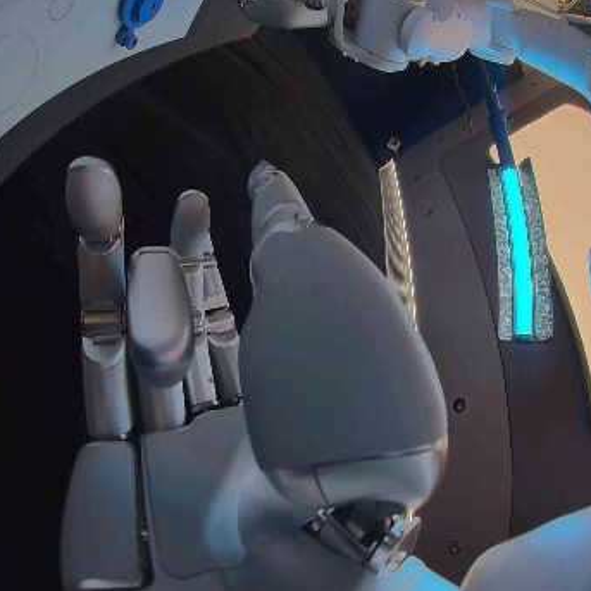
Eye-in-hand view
Question: What is the true 3D distance from the spot at pixel (397,162) to the spot at pixel (407,87)?
Answer: The spot at pixel (407,87) lies at a distance from the spot at pixel (397,162) of about 0.75 m.

Question: Can you tell how far the spot at pixel (433,145) is from the camera?
Answer: From the viewpoint of this photo, the spot at pixel (433,145) is 2.15 m away.

Question: In three-dimensional space, how far apart are the spot at pixel (443,288) and the spot at pixel (76,140)?
Answer: From the spot at pixel (443,288) to the spot at pixel (76,140) it is 1.82 m.

Question: Which object, the spot at pixel (407,87) or the spot at pixel (443,288), has more distance to the camera?
Answer: Between the spot at pixel (407,87) and the spot at pixel (443,288), the one lying at greater depth is the spot at pixel (407,87).

Question: What's the 3D distance the spot at pixel (431,118) to the spot at pixel (433,205)?
Answer: Taking depth into account, the spot at pixel (431,118) and the spot at pixel (433,205) are 1.16 m apart.

Question: The spot at pixel (397,162) farther than the spot at pixel (433,205) by?
Answer: Relative to the camera, the spot at pixel (397,162) is deeper than the spot at pixel (433,205) by 0.66 m.

Question: which of the spot at pixel (431,118) and the spot at pixel (76,140) does the camera see from farther away
Answer: Seen from the camera, of the spot at pixel (431,118) and the spot at pixel (76,140) the further one is the spot at pixel (431,118).

